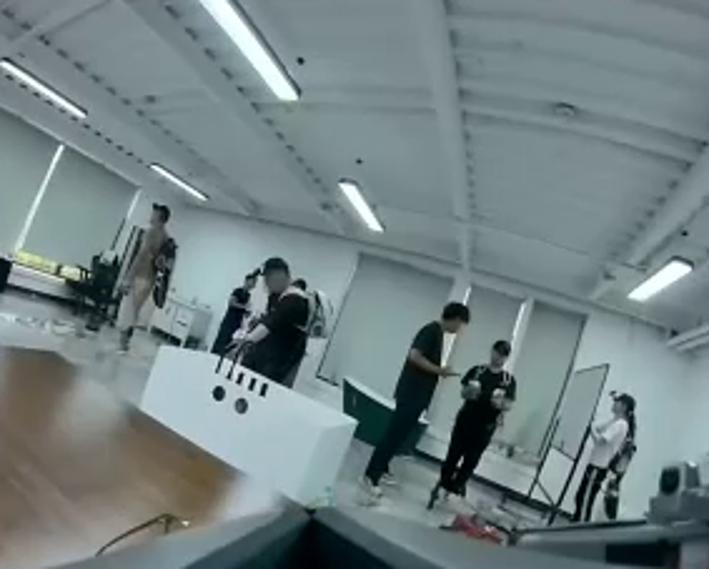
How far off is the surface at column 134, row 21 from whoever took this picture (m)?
Roughly 2.407 meters
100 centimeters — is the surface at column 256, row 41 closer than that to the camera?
No
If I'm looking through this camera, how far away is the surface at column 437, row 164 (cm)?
Roughly 335.0 centimeters
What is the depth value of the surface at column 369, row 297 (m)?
Roughly 4.863 meters
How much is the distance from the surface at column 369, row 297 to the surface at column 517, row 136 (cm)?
Roughly 273.3 centimeters
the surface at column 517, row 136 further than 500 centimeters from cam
No
